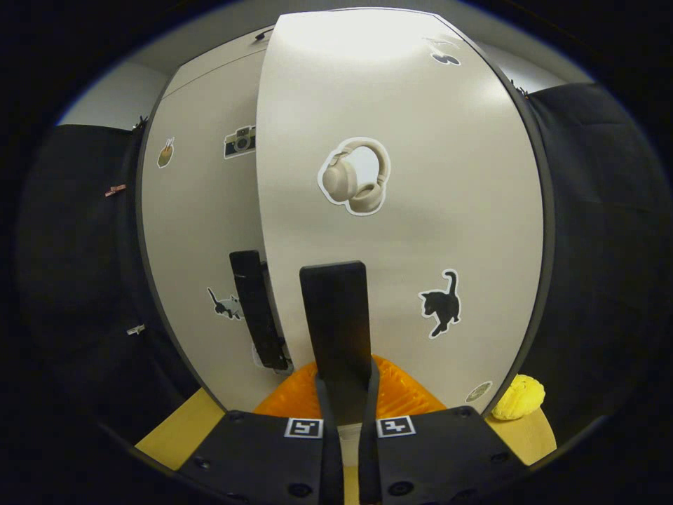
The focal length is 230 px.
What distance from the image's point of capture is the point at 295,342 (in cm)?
13.3

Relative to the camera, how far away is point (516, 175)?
5.01 inches

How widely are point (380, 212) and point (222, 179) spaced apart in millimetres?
166

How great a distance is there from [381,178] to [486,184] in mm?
81

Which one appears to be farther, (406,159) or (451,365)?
(451,365)

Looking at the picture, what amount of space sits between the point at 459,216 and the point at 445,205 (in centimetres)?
1.4

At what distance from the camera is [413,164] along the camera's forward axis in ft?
0.401

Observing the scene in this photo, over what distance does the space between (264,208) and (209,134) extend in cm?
16.6

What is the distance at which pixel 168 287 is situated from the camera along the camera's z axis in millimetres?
232

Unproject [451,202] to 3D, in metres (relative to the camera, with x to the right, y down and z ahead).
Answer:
(0.074, -0.038, 0.129)

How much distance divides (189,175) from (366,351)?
0.251 metres

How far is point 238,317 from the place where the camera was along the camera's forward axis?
0.771ft

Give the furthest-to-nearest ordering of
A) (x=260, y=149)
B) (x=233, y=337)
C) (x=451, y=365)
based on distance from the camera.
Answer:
(x=233, y=337), (x=451, y=365), (x=260, y=149)

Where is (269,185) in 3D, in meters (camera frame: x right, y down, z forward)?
(-0.038, -0.042, 0.116)

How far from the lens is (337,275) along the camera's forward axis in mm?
104

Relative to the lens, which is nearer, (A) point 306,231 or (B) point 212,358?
(A) point 306,231

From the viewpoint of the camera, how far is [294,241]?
0.124m

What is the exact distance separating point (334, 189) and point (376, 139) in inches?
1.75

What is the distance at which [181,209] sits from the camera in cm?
20.4

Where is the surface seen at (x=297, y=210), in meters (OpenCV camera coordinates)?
(-0.022, -0.026, 0.121)

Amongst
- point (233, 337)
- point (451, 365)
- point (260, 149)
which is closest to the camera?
point (260, 149)

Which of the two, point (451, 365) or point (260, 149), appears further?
point (451, 365)

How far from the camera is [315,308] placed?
0.106 m
